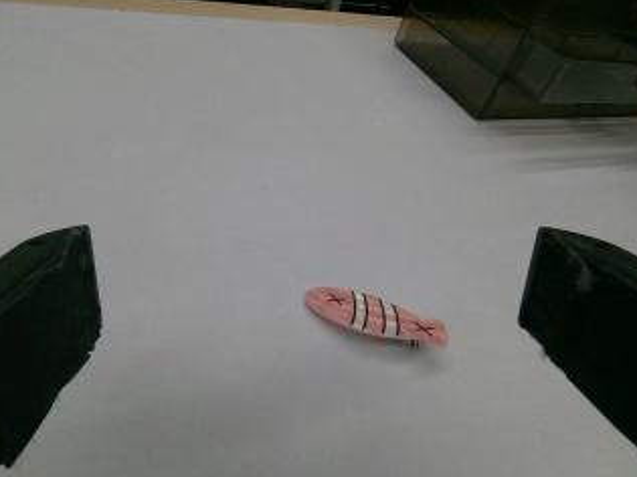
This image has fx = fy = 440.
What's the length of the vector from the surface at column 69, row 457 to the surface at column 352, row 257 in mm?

about 138 mm

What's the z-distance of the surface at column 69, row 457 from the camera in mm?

about 122 mm

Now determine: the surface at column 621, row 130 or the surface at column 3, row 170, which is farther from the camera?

the surface at column 621, row 130

